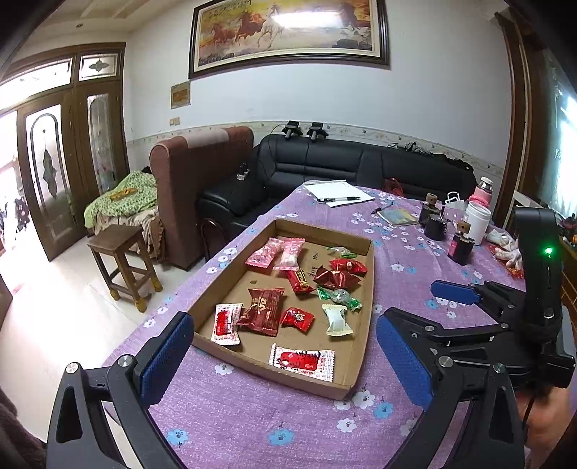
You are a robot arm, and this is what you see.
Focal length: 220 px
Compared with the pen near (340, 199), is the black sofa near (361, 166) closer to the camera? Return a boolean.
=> false
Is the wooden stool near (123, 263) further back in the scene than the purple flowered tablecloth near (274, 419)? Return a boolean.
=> true
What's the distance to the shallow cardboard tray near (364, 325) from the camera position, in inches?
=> 9.8 inches
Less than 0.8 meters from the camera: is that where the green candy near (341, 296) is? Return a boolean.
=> true
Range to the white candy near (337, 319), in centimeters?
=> 26.3 centimeters
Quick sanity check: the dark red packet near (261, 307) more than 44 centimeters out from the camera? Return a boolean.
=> false
